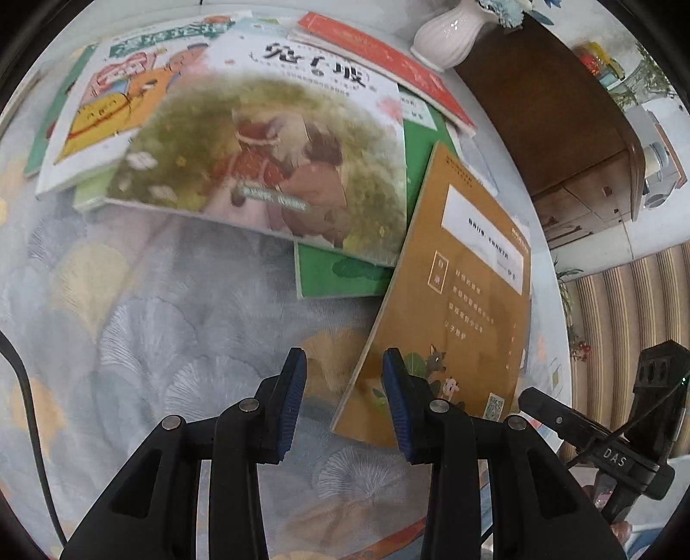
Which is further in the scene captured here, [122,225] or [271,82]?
[271,82]

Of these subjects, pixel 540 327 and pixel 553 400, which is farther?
pixel 540 327

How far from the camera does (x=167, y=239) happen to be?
0.119 meters

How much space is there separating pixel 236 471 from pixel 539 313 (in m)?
0.337

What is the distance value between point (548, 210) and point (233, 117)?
1.924 feet

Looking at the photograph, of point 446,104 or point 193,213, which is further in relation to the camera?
point 446,104

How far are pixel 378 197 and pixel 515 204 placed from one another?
0.868ft

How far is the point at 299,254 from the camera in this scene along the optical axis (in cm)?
12.9

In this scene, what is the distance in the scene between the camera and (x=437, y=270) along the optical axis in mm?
158

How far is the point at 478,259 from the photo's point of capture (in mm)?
180

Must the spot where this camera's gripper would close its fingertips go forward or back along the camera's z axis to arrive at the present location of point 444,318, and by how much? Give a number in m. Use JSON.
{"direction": "forward", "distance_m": 0.024}

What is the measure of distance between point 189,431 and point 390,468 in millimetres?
133

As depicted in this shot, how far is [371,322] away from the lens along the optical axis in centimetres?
15.9

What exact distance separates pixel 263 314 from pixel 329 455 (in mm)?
89

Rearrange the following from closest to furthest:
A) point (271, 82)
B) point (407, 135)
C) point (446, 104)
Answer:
1. point (271, 82)
2. point (407, 135)
3. point (446, 104)

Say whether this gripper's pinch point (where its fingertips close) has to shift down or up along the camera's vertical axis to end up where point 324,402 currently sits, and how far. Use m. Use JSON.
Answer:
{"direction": "down", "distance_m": 0.029}

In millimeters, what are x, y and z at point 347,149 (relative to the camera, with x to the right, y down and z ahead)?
(4, -83, 146)

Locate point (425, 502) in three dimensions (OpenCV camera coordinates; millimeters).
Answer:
(64, 166, 145)

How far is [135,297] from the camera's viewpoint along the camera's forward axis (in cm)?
10.7

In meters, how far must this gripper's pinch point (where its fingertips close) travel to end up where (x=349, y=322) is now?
0.027

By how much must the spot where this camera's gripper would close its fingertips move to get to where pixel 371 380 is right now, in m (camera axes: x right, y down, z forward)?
(0.016, 0.014, 0.000)

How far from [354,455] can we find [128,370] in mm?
135

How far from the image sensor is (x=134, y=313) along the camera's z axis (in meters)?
0.105

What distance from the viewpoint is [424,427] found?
6.8 cm

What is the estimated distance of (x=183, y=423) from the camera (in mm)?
65

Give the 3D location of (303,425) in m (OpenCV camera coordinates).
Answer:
(-0.021, 0.075, 0.129)

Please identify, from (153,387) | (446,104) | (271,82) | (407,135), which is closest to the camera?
(153,387)
